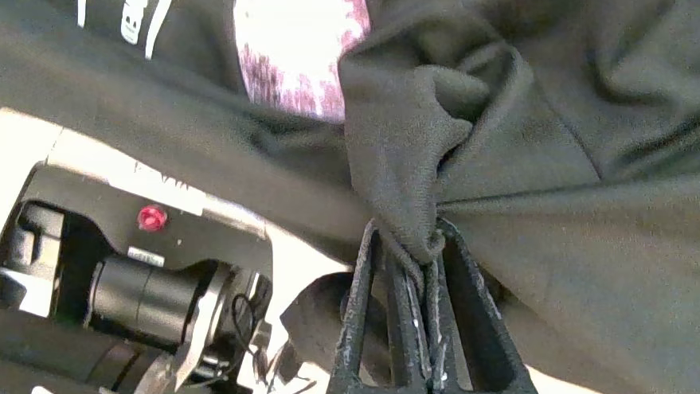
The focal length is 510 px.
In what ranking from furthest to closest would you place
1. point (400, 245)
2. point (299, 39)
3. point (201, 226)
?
point (201, 226) → point (299, 39) → point (400, 245)

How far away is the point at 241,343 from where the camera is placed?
0.714 metres

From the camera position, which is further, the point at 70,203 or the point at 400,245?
the point at 70,203

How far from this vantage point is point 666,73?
13.9 cm

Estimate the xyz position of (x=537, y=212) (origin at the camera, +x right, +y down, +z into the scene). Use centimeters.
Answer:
(5.4, 0.5, 14.7)

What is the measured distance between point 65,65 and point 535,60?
5.64 inches

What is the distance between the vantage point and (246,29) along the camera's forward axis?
175mm

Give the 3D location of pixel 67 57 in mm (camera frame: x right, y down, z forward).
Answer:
(-89, -43, 165)

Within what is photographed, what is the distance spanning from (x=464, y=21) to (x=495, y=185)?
4.5 cm

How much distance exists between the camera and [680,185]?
14.5cm

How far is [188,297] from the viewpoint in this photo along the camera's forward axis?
657mm

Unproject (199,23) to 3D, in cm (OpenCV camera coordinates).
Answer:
(-5.1, -5.9, 18.0)

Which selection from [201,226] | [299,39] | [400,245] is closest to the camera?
[400,245]

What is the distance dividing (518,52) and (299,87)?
0.072 metres

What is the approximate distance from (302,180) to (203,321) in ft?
1.846

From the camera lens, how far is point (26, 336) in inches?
16.50

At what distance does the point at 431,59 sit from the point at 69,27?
0.117m

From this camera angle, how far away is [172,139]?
0.168 metres

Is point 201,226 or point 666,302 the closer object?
point 666,302

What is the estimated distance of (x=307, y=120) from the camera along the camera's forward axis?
0.169m

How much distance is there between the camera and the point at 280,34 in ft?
0.571

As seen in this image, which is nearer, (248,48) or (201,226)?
(248,48)
